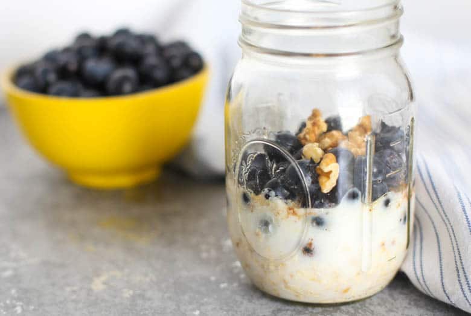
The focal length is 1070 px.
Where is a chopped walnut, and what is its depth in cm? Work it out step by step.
Position in the image: (358, 137)
Edges: (351, 152), (368, 115)
Size in pixels = sqrt((368 - 351)**2 + (152 - 115)**2) = 41 px
Real size ~ 1.7 cm
Distance from the camera = focal length * real size / size in pixels = 1070 * 1.7 / 41 = 44.4 cm
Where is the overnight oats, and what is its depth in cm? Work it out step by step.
Position in the image: (321, 211)
Edges: (252, 280), (401, 129)
Size in pixels = sqrt((401 - 252)**2 + (280 - 129)**2) = 212 px
Real size ~ 8.9 cm
Distance from the camera = focal length * real size / size in pixels = 1070 * 8.9 / 212 = 44.9 cm
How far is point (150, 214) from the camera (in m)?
0.582
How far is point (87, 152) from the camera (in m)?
0.603
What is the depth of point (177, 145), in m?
0.619
